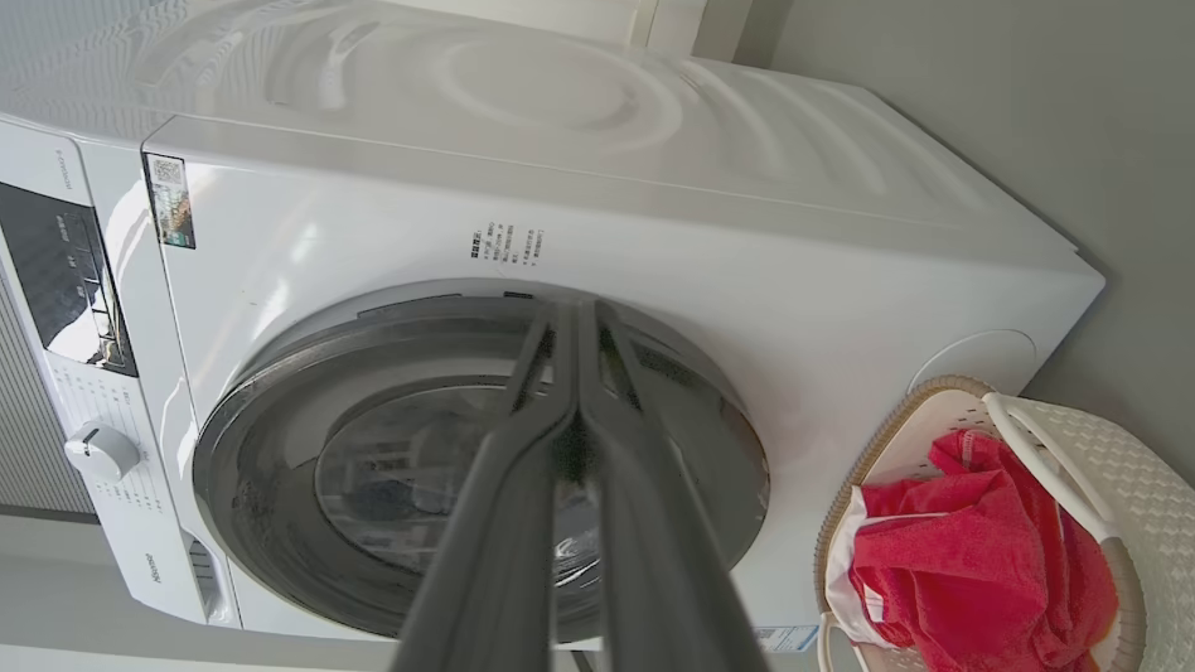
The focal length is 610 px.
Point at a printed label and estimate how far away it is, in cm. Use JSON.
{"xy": [169, 178], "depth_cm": 38.5}
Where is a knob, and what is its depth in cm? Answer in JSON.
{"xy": [101, 453], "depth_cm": 51.5}
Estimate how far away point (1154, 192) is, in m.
0.449
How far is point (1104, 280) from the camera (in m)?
0.463
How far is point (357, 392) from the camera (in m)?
0.473
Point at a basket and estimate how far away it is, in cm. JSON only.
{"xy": [1194, 598], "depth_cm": 31.0}
